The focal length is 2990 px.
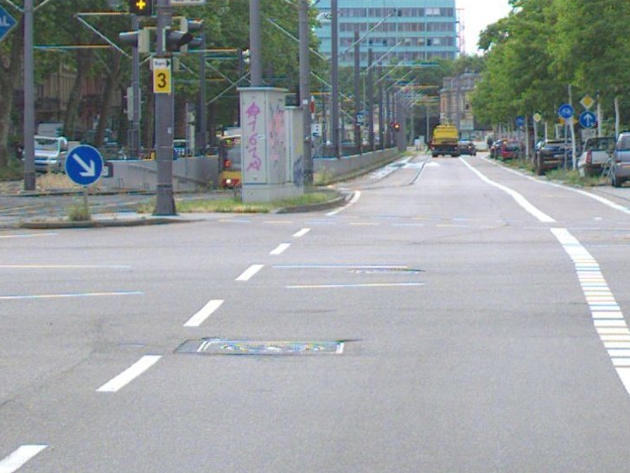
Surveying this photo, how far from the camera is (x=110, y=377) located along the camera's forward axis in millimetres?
18338

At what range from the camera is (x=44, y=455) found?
1393 cm

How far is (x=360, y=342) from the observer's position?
21987 millimetres

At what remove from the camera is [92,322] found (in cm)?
2357

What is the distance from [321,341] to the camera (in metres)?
21.9

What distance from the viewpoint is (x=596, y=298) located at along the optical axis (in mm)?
26208

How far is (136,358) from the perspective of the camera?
2011cm

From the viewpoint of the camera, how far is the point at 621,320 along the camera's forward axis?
24.0 m
